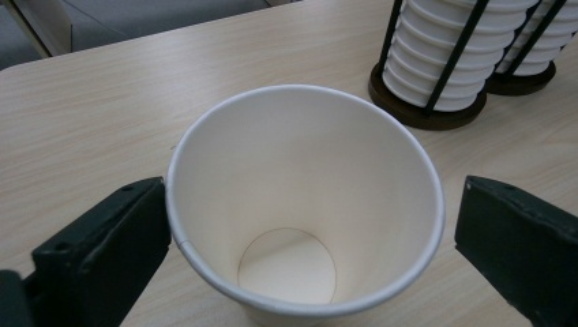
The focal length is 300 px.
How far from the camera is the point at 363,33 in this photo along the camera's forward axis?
14.33 inches

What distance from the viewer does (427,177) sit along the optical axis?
9.0cm

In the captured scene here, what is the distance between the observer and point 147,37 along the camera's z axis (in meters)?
0.350

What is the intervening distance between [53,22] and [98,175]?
1.507 meters

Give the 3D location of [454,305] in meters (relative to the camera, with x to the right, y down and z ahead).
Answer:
(0.096, 0.082, 0.170)

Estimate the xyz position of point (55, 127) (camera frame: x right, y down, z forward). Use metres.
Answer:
(-0.202, -0.032, 0.253)

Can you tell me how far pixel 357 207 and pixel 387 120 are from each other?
0.047m

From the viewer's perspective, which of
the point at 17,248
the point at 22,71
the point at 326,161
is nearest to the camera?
the point at 326,161

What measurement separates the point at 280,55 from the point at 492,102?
221mm

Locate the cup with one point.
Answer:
[307, 177]

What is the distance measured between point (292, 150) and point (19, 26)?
131.1 centimetres

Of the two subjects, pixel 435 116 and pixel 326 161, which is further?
pixel 435 116

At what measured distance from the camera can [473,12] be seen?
186 millimetres

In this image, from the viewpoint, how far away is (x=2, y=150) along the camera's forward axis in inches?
9.29

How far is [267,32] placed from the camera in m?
0.363

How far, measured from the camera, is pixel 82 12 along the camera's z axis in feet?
5.859

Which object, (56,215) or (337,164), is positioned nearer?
(337,164)

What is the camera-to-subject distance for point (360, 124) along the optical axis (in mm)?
107
